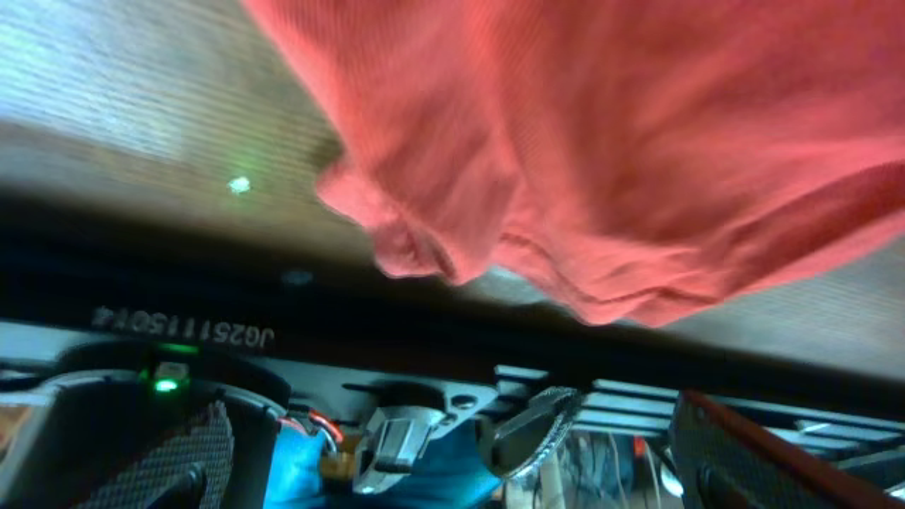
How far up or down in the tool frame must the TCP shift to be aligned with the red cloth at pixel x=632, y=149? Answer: Up by 0.050 m
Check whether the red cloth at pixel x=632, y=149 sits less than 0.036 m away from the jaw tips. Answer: No
